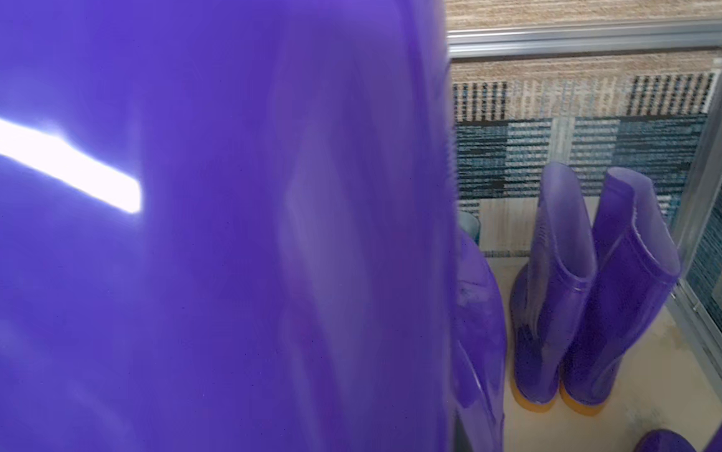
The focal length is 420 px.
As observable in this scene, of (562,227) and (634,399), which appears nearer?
(562,227)

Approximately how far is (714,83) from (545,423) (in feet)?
1.693

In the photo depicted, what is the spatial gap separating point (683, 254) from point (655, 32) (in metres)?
0.386

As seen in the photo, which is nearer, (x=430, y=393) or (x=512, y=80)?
(x=430, y=393)

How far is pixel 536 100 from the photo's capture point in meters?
0.614

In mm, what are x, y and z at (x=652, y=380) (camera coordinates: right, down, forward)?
(399, 195, 561)

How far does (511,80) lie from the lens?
1.967 feet

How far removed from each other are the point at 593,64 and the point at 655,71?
0.092m

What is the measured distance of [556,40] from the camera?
0.533m

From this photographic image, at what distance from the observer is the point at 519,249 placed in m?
0.779

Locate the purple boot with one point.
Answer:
(137, 254)

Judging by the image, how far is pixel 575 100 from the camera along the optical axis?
606mm

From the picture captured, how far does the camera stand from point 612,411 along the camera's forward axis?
54.2 centimetres

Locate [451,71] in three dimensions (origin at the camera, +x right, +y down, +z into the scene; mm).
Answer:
(139, -219, 603)

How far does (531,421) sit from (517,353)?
0.076 m

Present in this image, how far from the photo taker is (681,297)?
67.7cm

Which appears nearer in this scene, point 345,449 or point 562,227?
point 345,449

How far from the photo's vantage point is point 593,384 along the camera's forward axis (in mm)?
507
